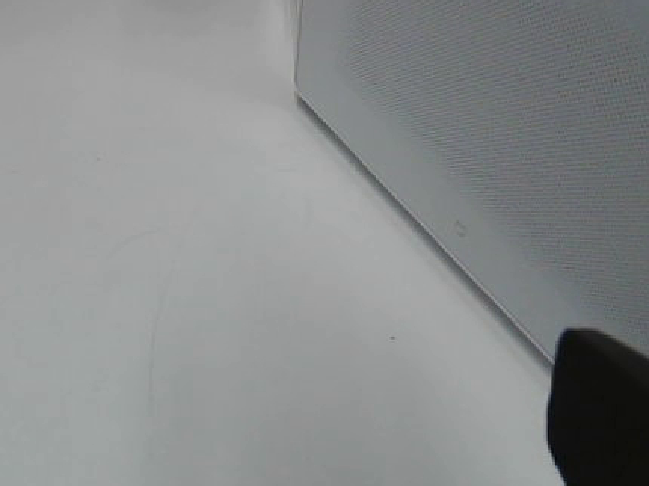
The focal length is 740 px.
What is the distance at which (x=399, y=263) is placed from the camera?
1.489 feet

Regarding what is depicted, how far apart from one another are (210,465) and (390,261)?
0.17 metres

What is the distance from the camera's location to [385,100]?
1.480 feet

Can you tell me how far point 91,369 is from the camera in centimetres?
38.8

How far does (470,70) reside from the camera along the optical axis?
379 millimetres

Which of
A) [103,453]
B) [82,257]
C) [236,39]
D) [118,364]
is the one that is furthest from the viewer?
[236,39]

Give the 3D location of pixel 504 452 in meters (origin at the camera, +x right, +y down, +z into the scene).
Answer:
(0.089, 0.104, 0.383)

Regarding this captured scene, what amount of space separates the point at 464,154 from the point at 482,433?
145 millimetres

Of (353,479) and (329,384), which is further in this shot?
(329,384)

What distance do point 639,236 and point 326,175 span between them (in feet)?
0.71

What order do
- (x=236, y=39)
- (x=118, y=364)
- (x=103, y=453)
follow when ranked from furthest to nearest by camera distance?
1. (x=236, y=39)
2. (x=118, y=364)
3. (x=103, y=453)

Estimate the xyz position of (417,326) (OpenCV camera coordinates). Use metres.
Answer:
(0.052, 0.047, 0.425)

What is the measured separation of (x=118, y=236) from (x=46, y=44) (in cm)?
20.9

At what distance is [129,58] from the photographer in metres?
0.56

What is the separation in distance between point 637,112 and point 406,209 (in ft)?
0.62

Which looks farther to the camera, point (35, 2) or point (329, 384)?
point (35, 2)

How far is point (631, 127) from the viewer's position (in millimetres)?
312

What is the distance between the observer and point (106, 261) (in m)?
0.43

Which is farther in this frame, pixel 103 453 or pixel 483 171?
pixel 483 171

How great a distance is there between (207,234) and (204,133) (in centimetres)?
9.3

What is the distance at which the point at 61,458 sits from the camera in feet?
1.17

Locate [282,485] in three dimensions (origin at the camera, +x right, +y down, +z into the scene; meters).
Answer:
(-0.020, 0.116, 0.359)

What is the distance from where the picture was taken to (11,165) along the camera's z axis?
1.571ft
